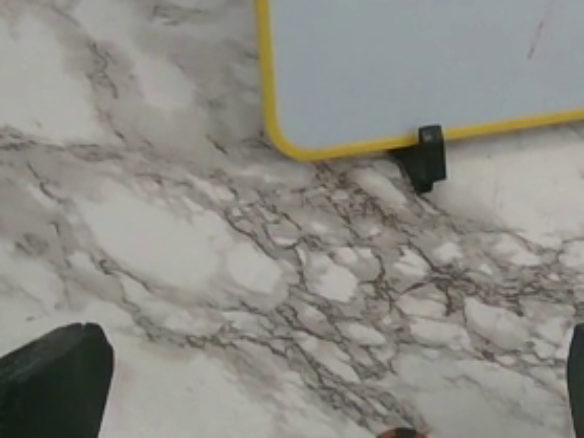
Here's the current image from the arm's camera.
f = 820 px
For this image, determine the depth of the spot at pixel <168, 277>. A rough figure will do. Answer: Around 43 centimeters.
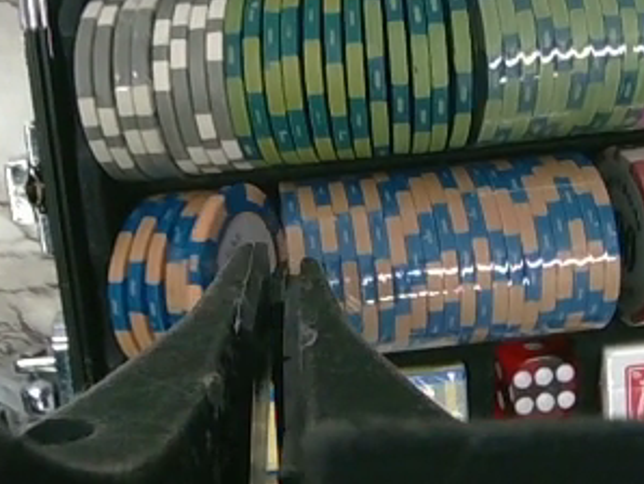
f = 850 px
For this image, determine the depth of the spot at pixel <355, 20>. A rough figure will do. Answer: Around 16 centimeters.
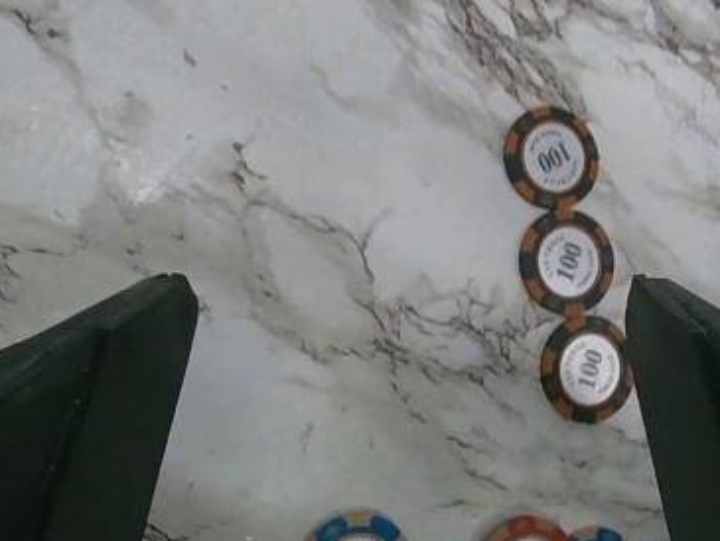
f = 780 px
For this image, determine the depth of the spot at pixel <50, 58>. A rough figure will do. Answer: Around 25 centimeters.
